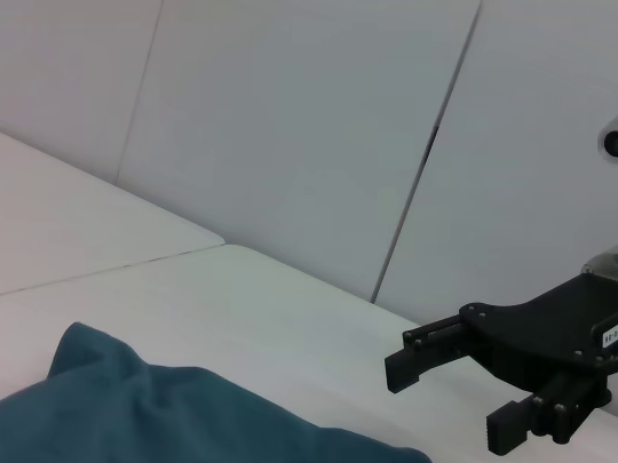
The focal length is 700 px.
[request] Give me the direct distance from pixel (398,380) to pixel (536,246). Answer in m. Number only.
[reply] 0.415
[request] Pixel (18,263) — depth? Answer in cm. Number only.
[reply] 58.1
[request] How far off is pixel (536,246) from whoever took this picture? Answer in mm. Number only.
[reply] 754
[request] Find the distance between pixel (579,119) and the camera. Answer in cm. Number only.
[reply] 72.3
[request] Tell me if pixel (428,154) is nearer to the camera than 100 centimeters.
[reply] yes
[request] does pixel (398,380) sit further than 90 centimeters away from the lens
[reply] no
